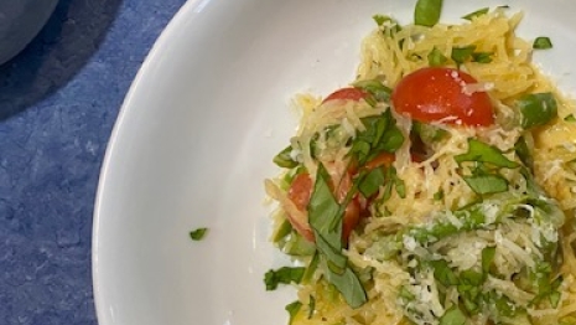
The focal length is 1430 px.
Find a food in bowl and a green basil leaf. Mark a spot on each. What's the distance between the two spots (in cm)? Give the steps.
Food in bowl: at (462, 243), depth ≈ 41.0 cm
Green basil leaf: at (332, 240), depth ≈ 41.2 cm
Offset in the image plane ≈ 3.7 cm
Depth offset = 41.2 − 41.0 = 0.2 cm
Total distance = √(offset in the image plane² + depth offset²) = √(3.7² + 0.2²) = 3.7 cm
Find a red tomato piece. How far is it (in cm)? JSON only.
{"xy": [442, 98], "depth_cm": 41.8}
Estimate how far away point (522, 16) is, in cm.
44.2
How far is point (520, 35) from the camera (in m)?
0.446
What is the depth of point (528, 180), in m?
0.416
